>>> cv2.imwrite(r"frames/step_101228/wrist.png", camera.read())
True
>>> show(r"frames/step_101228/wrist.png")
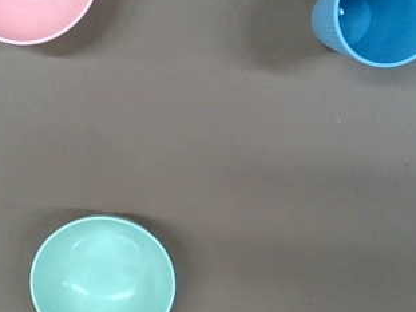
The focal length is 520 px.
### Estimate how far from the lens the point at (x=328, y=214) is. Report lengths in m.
0.532 meters

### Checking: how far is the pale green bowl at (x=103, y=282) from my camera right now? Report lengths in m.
0.519 meters

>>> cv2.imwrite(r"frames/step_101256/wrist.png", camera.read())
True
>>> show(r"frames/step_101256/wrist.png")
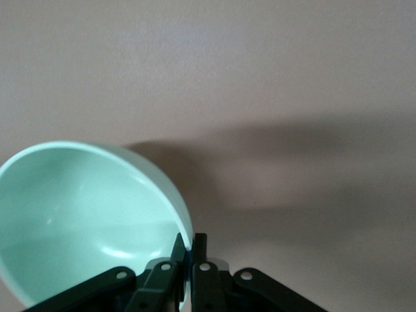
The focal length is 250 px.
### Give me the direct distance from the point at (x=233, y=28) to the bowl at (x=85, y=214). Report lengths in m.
0.177 meters

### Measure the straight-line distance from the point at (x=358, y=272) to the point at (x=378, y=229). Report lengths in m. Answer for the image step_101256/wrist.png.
0.042 meters

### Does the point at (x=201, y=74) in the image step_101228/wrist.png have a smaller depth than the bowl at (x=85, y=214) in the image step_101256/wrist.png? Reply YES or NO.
NO

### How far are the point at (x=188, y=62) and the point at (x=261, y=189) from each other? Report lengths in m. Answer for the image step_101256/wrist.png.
0.114 meters

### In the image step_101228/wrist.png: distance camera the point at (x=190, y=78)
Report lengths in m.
0.492 meters

